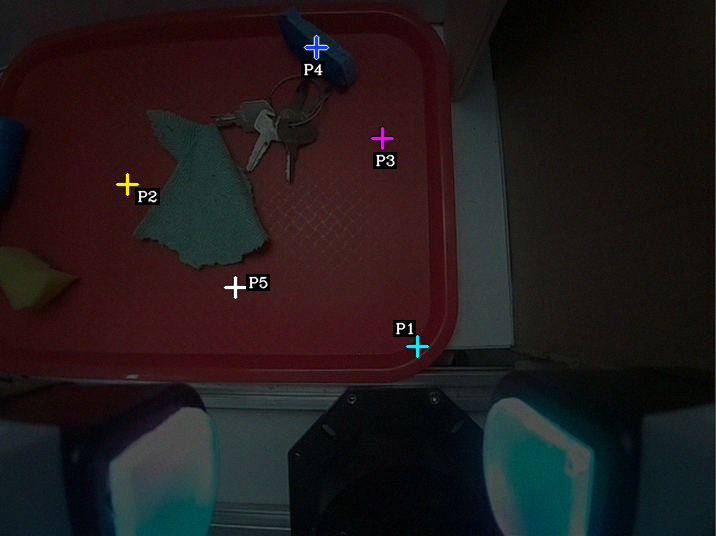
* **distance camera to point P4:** 0.288 metres
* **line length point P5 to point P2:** 0.134 metres
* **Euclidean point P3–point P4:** 0.089 metres
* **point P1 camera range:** 0.288 metres
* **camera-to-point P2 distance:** 0.313 metres
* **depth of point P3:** 0.313 metres
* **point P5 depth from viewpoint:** 0.302 metres
